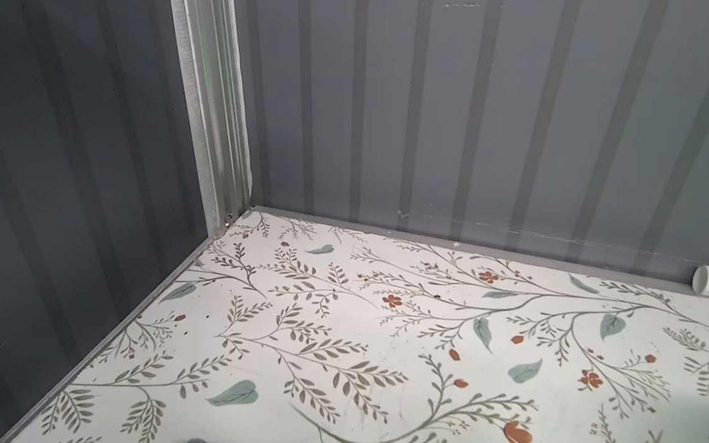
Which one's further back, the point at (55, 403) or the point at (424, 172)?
the point at (424, 172)
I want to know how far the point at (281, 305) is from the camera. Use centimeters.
33.7 centimeters
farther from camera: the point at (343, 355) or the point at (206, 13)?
the point at (206, 13)
